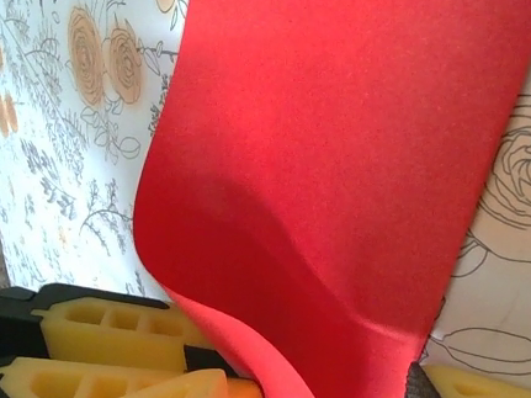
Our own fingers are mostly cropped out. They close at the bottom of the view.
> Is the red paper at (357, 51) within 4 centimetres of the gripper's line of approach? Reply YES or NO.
NO
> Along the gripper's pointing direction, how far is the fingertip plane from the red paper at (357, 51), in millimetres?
23
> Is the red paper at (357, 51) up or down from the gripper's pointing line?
up
